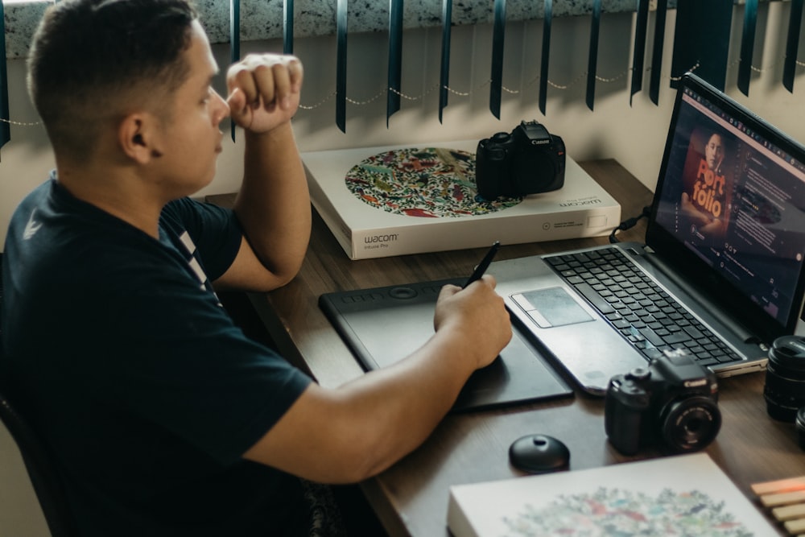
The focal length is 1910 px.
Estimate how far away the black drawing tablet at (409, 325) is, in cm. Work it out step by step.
Opposite edges: (319, 298), (572, 393)
Real span ≈ 35.1 cm
Span in the image = sqrt((572 - 319)^2 + (393 - 298)^2) = 270 px
Distance = focal length * real span / span in the image = 1910 * 35.1 / 270 = 248.3 cm
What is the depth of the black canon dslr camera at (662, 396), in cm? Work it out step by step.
Opposite edges: (604, 409), (720, 410)
Real span ≈ 13.9 cm
Span in the image = sqrt((720 - 604)^2 + (410 - 409)^2) = 116 px
Distance = focal length * real span / span in the image = 1910 * 13.9 / 116 = 228.9 cm
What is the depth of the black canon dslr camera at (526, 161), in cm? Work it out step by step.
Opposite edges: (475, 160), (565, 160)
Real span ≈ 13.2 cm
Span in the image = 565 - 475 = 90 px
Distance = focal length * real span / span in the image = 1910 * 13.2 / 90 = 280.1 cm
